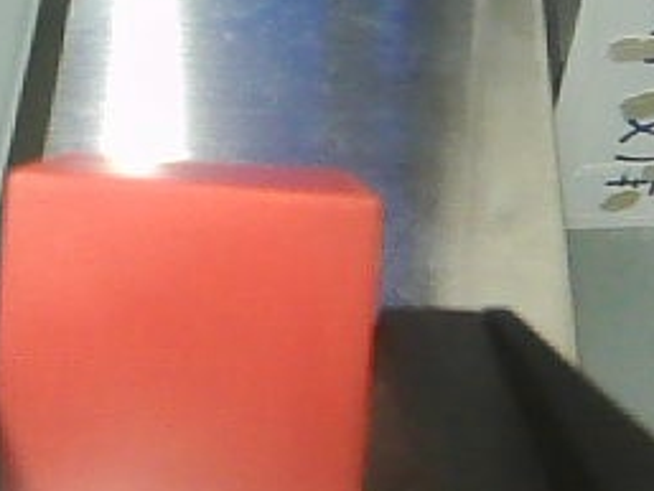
Weighing pixel (x=199, y=143) against the red block at (x=181, y=370) for camera distance, the nearer is the red block at (x=181, y=370).
The segment joining pixel (x=500, y=138) and the red block at (x=181, y=370) has a length of 9.3 inches.
Of pixel (x=428, y=72) and pixel (x=319, y=296), the shallower in depth is pixel (x=319, y=296).
Pixel (x=92, y=418) lies at a distance from pixel (x=105, y=16) of about 10.1 inches.
The image puts pixel (x=339, y=403) at a depth of 4.2 inches.
The segment joining pixel (x=199, y=143) and pixel (x=319, y=296) has a length of 9.0 inches.
From the lens, pixel (x=500, y=138) is about 13.1 inches away.
